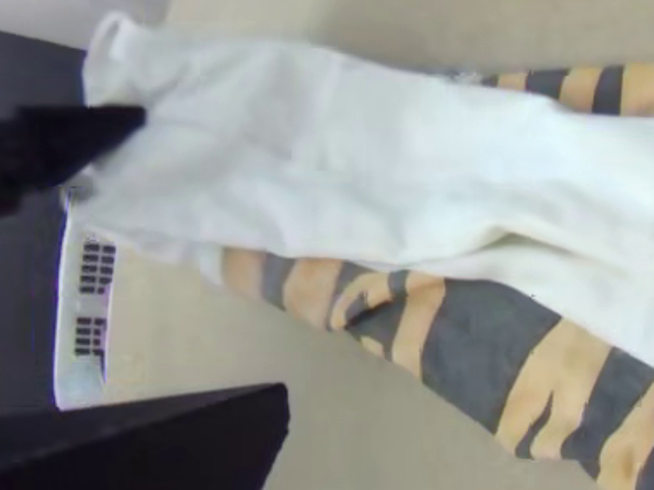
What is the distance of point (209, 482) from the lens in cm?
8.1

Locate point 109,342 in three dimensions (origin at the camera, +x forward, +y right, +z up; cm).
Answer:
(75.0, -29.6, -12.5)

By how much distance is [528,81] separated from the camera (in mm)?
243

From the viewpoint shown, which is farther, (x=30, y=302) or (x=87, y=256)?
(x=30, y=302)

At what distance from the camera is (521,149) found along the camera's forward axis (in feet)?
0.731

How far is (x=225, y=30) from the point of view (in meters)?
0.534

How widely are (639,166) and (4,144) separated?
1.041 ft

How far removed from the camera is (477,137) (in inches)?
9.47

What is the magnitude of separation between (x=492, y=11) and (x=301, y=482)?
0.305 metres

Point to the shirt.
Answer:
(615,199)

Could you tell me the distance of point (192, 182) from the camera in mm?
335

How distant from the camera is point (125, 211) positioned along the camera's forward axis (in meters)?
0.352

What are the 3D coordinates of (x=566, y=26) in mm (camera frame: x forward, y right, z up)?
(234, 102, 98)

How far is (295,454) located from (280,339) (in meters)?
0.077

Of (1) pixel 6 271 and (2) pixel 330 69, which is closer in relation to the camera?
(2) pixel 330 69

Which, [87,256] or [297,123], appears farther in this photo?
[87,256]

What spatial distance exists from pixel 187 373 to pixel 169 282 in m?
0.095

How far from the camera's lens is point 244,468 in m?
0.091
